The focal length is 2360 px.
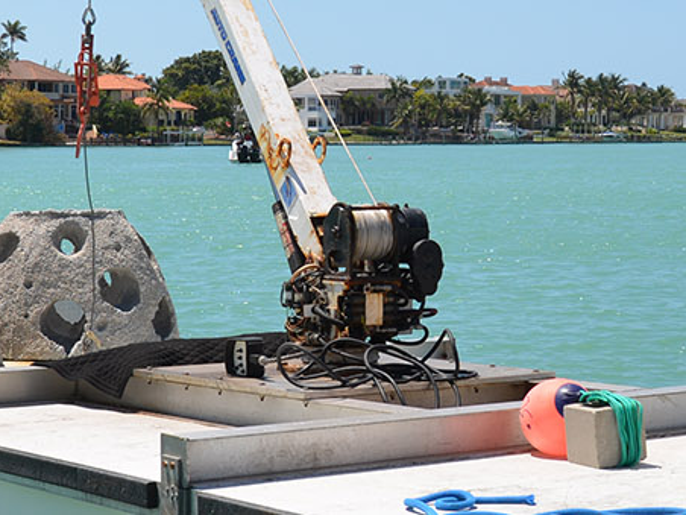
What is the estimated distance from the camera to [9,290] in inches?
465

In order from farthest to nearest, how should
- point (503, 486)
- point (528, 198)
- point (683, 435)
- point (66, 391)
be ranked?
1. point (528, 198)
2. point (66, 391)
3. point (683, 435)
4. point (503, 486)

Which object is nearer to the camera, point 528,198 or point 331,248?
point 331,248

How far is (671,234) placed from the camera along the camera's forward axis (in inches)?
1819

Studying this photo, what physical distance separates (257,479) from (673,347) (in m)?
14.5

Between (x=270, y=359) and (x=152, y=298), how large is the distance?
172cm

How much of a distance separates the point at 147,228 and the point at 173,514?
146 feet

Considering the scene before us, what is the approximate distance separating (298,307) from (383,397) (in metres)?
0.89

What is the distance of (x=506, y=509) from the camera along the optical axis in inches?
279

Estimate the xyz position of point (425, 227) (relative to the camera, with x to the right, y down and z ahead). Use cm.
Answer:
(33, -12, 954)

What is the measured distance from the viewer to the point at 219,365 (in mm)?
10670

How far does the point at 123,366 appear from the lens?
1043cm

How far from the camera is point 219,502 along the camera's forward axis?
728 cm

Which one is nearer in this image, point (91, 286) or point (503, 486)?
point (503, 486)

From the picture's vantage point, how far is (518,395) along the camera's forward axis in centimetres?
985

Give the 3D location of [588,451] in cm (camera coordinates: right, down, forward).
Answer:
(83, 66, 800)

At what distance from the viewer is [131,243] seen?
1200 cm

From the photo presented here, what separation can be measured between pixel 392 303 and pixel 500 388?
1.93 ft

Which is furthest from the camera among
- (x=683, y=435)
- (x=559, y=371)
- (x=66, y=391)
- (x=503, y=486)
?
(x=559, y=371)

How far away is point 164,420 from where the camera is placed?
32.7 feet

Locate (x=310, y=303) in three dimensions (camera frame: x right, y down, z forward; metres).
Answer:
(-0.14, 0.19, 9.86)

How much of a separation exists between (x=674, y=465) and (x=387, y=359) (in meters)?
2.67

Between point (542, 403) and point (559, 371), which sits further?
point (559, 371)
